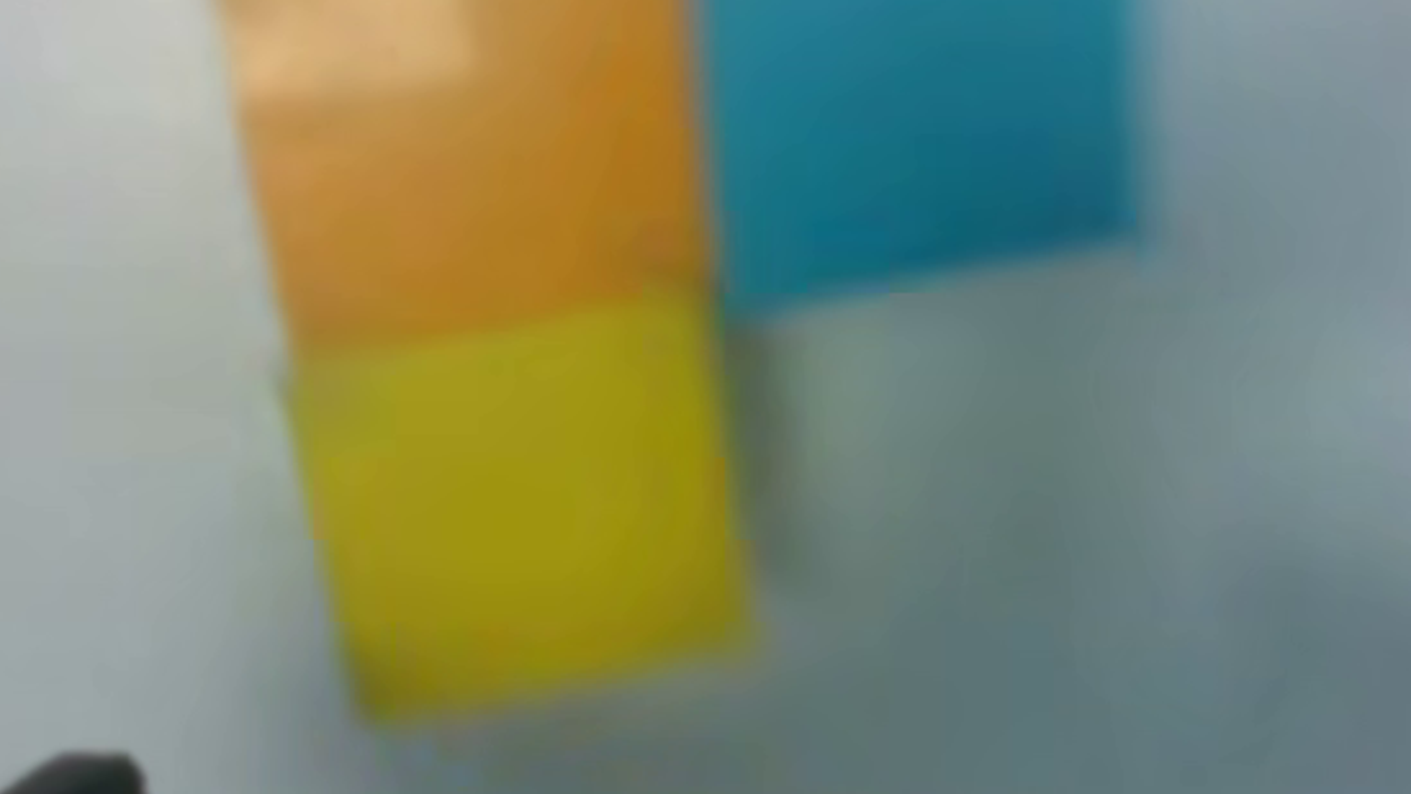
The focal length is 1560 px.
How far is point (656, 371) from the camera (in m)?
0.181
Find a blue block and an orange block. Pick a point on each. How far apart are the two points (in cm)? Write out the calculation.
Blue block: at (916, 6), depth ≈ 18.0 cm
Orange block: at (458, 44), depth ≈ 18.0 cm
Difference across the image ≈ 5.3 cm
Depth difference = 18.0 - 18.0 = 0.0 cm
Distance = √(difference across the image² + depth difference²) = √(5.3² + 0.0²) = 5.3 cm
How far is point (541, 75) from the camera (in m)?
0.181
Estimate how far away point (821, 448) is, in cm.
19.3
